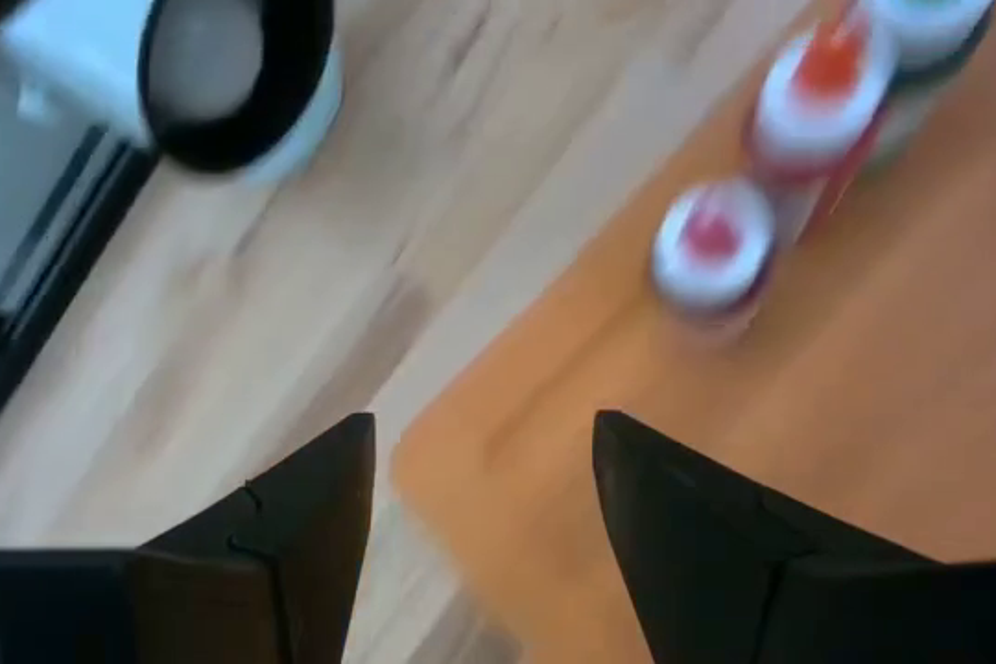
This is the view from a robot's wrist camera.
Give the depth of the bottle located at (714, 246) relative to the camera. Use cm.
~15.3 cm
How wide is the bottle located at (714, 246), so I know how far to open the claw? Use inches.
~1.2 in
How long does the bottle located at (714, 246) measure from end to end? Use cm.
~4.4 cm
